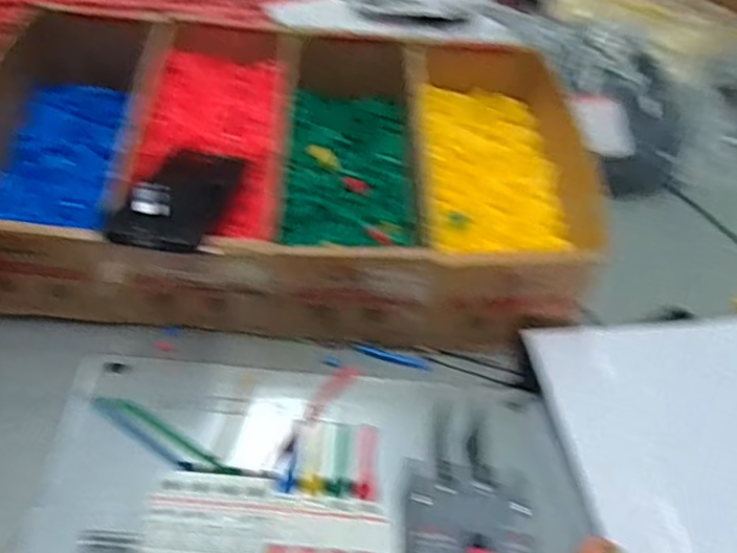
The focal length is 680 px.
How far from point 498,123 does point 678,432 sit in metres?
0.342

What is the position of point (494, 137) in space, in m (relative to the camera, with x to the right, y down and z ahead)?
(0.123, -0.138, 0.700)

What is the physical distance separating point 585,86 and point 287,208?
38.2cm

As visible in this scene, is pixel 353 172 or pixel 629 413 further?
pixel 353 172

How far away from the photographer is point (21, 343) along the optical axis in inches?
21.36

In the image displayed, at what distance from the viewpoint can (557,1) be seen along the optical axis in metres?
1.002

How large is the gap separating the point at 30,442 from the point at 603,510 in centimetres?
41.7

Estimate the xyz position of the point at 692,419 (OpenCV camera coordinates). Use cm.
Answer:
(25.2, 11.3, 56.5)

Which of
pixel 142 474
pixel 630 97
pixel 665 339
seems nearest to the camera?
pixel 142 474

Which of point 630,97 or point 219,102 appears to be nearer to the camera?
point 219,102

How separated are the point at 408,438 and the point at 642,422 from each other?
7.51 inches

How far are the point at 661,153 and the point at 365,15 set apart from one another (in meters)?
0.403

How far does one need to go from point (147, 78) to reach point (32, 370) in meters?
0.288

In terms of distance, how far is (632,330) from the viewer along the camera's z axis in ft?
1.968

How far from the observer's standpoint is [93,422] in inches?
19.50

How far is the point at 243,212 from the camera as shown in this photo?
1.816 ft

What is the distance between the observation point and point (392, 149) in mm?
697

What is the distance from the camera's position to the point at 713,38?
0.914m

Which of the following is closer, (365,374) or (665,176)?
(365,374)

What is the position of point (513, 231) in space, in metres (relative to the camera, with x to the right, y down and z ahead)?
(0.126, -0.039, 0.623)

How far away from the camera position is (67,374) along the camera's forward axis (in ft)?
1.717

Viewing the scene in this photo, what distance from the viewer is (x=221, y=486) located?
427 millimetres

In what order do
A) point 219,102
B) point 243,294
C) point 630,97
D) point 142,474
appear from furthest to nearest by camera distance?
point 630,97 → point 219,102 → point 243,294 → point 142,474
